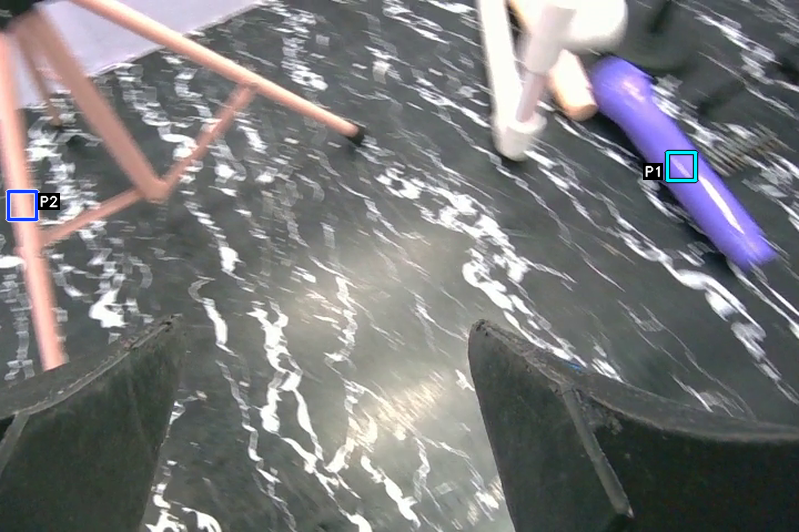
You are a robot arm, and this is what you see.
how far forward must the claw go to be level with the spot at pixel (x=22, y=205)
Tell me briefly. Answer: Close to 0.156 m.
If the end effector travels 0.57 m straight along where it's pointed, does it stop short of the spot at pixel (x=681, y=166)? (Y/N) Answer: N
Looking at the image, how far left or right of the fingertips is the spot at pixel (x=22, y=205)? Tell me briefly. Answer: Best guess: 0.207 m left.
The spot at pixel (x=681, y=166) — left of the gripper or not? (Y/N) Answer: N
